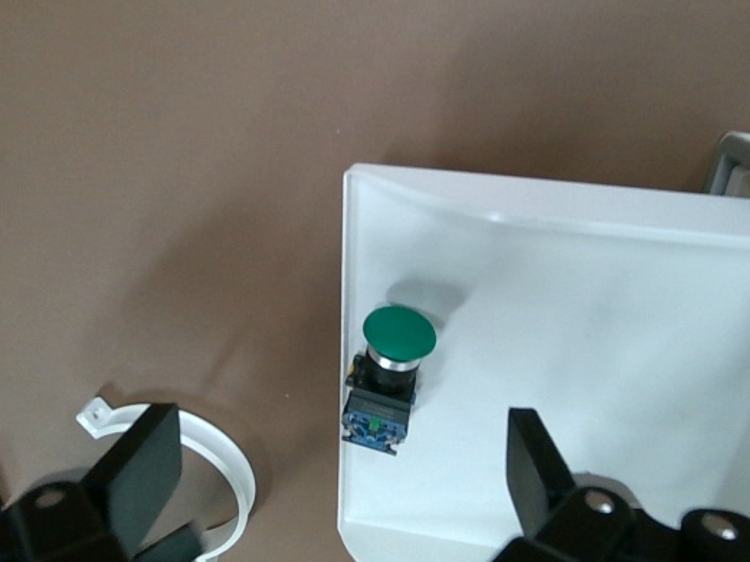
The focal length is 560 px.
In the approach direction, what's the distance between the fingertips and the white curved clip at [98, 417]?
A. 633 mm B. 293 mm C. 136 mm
B
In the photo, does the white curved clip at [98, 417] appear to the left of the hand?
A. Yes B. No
A
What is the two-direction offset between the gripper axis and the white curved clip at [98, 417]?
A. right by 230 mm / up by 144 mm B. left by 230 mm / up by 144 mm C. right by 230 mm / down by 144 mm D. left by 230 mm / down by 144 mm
D
